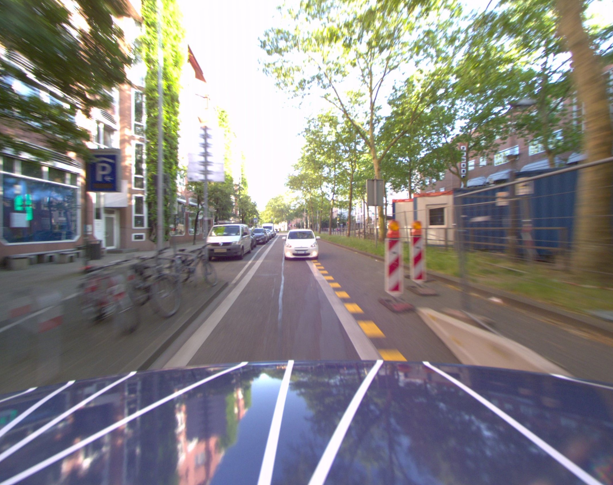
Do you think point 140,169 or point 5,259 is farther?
point 140,169

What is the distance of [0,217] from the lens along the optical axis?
32.0 ft

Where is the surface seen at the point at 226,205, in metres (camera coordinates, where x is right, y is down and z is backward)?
(-9.79, -4.45, -31.25)

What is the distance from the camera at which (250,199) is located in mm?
53480

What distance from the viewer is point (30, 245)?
10.7 m

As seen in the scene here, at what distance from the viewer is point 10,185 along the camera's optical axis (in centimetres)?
998

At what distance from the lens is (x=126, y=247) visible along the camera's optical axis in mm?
16547

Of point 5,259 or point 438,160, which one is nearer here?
point 5,259

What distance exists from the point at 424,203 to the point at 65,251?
1832 centimetres

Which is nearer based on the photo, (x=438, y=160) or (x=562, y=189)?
(x=562, y=189)

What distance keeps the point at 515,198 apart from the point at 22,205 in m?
18.1

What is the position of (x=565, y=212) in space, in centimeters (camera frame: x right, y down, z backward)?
(688, -83, -739)

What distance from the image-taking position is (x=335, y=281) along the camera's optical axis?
866 cm

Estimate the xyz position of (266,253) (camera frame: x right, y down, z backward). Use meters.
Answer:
(-2.61, 0.72, -16.84)

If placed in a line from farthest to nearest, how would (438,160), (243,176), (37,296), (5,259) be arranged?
(243,176), (438,160), (5,259), (37,296)

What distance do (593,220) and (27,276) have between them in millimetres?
15542

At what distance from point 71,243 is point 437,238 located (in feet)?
61.4

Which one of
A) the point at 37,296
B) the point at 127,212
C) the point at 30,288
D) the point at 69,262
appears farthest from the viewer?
the point at 127,212

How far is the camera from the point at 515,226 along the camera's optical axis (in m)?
7.32

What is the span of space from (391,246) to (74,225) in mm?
17726

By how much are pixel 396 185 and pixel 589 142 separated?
1703 inches

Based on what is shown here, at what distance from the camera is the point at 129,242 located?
1661cm

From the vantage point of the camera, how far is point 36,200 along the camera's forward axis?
1124cm
